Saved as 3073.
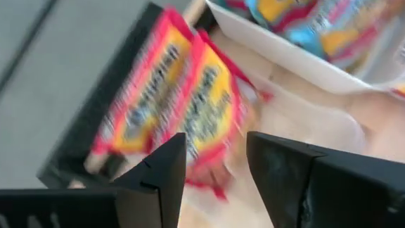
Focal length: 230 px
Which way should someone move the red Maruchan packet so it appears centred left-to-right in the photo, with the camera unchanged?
Right
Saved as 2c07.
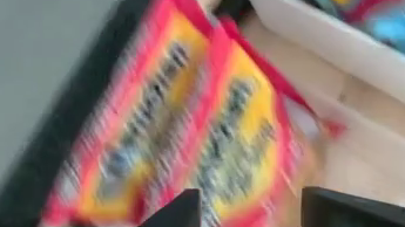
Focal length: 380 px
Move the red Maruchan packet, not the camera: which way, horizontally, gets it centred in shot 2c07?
Right
